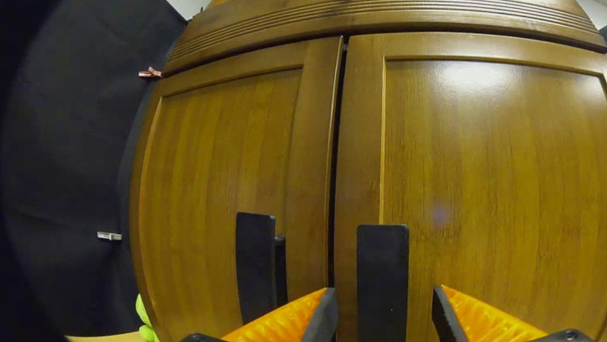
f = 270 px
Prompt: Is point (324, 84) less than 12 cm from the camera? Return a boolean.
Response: false

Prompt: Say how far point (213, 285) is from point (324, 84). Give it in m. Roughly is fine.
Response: 0.23 m

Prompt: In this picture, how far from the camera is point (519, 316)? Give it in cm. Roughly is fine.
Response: Maybe 11 cm.

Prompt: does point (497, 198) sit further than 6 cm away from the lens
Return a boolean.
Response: true

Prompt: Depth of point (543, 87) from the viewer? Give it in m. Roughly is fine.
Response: Its depth is about 0.12 m.

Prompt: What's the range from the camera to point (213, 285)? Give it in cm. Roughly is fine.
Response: About 22 cm from the camera.

